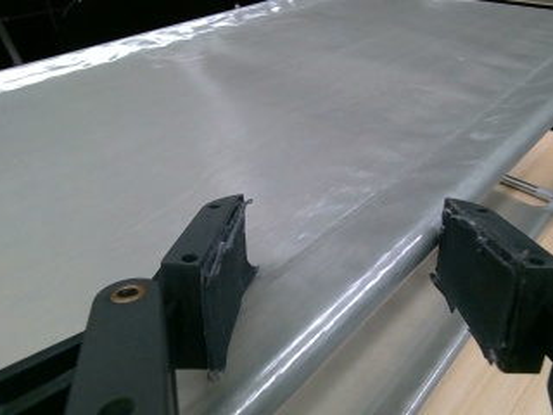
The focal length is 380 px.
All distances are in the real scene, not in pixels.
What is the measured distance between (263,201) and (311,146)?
48 millimetres

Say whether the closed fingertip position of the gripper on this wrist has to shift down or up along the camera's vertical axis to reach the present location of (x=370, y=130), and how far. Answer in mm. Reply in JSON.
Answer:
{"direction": "up", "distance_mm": 49}

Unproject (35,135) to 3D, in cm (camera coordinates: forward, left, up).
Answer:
(24.0, 14.5, 4.3)

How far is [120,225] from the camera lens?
169mm

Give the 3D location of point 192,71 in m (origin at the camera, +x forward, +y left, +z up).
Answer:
(0.291, 0.063, 0.103)

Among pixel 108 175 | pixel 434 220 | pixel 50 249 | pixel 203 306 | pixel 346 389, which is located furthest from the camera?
pixel 346 389

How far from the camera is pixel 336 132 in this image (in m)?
0.20

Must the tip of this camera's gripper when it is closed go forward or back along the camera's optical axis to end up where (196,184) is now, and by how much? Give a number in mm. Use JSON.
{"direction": "forward", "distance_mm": 72}

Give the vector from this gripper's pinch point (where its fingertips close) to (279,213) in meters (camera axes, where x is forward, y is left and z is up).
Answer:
(0.044, 0.019, 0.005)

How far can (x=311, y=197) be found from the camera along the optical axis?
0.16 m

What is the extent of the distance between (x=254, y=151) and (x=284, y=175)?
28 millimetres

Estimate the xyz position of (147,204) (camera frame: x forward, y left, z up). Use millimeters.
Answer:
(177, 58, 1)

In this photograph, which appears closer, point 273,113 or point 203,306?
point 203,306

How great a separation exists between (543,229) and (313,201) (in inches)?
12.01

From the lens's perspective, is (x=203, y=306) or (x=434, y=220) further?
(x=434, y=220)

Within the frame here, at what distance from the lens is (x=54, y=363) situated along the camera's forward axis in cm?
6.8

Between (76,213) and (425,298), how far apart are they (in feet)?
0.87

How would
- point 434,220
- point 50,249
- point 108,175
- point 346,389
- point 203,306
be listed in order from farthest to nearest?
1. point 346,389
2. point 108,175
3. point 50,249
4. point 434,220
5. point 203,306

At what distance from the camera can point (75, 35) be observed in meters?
0.98

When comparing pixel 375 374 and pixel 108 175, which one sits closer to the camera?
pixel 108 175

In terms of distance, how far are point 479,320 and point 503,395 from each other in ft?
0.73

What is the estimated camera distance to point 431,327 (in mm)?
287

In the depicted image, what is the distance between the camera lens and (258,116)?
228mm

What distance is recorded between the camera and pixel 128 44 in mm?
339

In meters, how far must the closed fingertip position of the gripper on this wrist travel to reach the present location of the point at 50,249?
0.12

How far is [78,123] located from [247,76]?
115 millimetres

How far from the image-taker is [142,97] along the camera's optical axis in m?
0.27
